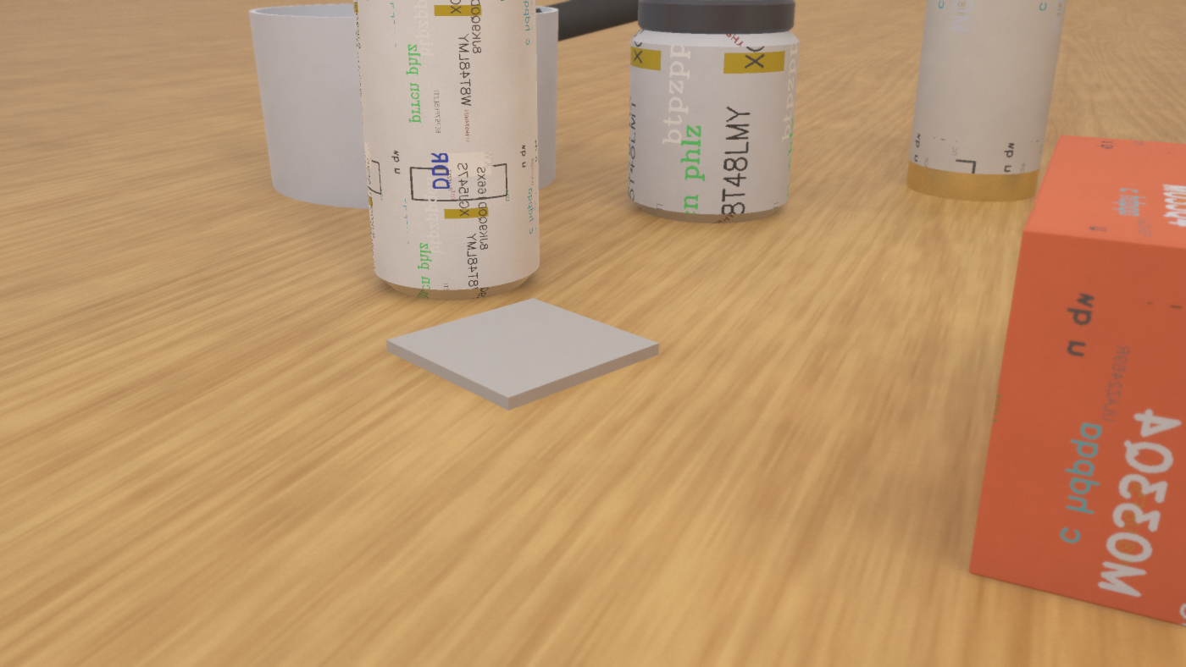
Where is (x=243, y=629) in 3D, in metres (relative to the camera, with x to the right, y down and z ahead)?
(-0.068, 0.058, 0.195)

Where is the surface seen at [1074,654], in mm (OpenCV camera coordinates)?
(91, 61, 189)

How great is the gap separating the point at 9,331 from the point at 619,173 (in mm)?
352

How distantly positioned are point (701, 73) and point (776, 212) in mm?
89

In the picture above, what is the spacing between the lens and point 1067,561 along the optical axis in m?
0.20

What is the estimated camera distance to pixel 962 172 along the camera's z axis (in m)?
0.54

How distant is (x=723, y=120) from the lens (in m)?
0.47

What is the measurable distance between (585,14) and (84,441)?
42.4 cm

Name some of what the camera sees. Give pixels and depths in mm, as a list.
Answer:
- tile (522, 351): 322 mm

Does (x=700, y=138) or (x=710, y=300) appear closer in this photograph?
(x=710, y=300)

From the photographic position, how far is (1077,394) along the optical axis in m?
0.19

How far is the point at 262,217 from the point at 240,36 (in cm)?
126.4

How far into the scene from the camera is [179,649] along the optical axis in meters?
0.19

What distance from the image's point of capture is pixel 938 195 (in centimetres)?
55.1

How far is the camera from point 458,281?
1.229ft

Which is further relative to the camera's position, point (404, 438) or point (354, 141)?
point (354, 141)

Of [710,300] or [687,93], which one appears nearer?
[710,300]

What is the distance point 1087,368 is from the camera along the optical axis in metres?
0.19
